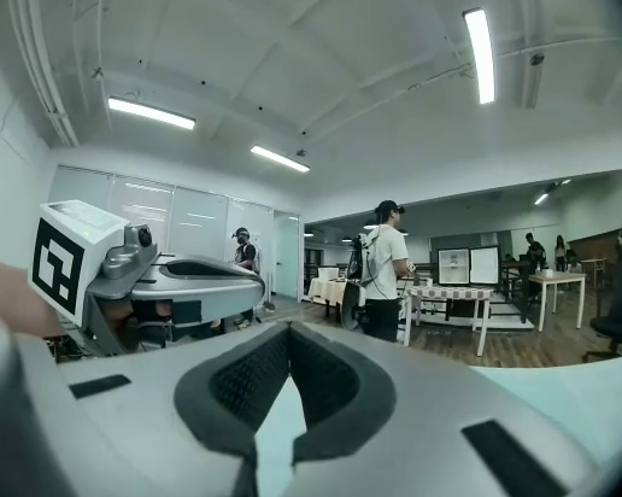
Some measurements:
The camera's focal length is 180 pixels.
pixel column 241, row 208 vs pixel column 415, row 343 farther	Pixel column 241, row 208.
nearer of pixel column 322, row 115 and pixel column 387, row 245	Pixel column 387, row 245.
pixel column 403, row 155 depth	309 cm.
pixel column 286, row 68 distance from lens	184 cm.
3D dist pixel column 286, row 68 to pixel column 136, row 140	281 cm.
